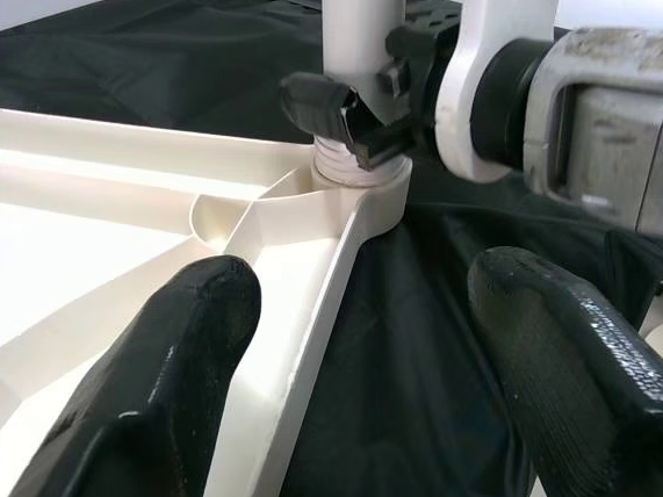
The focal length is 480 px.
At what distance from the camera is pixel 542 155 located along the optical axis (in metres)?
0.152

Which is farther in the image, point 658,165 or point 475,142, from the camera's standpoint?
point 475,142

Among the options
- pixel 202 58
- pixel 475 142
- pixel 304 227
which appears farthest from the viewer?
pixel 202 58

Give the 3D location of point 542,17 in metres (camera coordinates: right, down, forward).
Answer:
(0.072, -0.079, 0.165)

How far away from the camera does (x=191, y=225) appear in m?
0.245

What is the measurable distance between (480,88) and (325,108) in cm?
6.4

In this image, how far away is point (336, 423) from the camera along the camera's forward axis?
202mm

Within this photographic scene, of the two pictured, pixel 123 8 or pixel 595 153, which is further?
pixel 123 8

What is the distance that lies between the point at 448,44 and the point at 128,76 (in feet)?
0.991

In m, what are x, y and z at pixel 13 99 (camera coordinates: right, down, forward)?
(-0.243, -0.114, 0.361)

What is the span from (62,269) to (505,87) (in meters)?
0.230

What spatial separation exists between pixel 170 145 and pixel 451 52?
156 millimetres

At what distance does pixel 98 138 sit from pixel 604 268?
28.5cm

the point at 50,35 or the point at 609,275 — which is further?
the point at 50,35

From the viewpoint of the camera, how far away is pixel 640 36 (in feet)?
0.443

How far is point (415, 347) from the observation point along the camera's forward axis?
22.8cm

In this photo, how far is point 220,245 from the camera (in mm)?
252

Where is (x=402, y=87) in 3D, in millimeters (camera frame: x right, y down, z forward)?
(30, -68, 202)

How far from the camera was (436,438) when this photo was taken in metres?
0.200

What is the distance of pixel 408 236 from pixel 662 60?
0.158 meters

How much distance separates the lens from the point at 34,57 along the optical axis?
40.2cm

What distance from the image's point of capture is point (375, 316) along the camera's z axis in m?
0.241

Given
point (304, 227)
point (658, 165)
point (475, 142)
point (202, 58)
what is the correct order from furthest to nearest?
1. point (202, 58)
2. point (304, 227)
3. point (475, 142)
4. point (658, 165)
